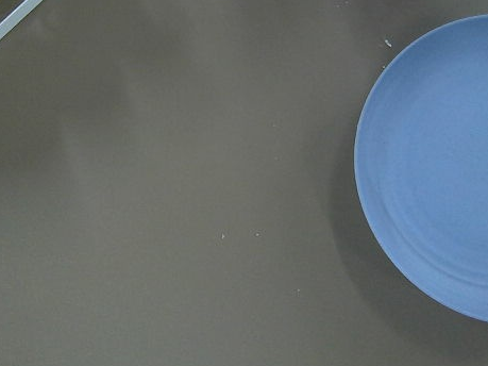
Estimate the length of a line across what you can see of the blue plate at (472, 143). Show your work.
True size ≈ 22.1 cm
Edge pixels: (472, 17), (472, 316)
Size in pixels = 316 - 17 = 299 px
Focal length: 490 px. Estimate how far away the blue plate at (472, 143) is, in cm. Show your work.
Distance from the camera = focal length * true size / size in pixels = 490 * 22.1 / 299 = 36.2 cm
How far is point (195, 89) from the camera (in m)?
0.405
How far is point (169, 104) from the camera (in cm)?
40.4
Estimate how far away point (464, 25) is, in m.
0.378
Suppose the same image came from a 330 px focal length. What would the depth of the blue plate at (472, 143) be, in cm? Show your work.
Distance from the camera = focal length * true size / size in pixels = 330 * 22.1 / 299 = 24.4 cm
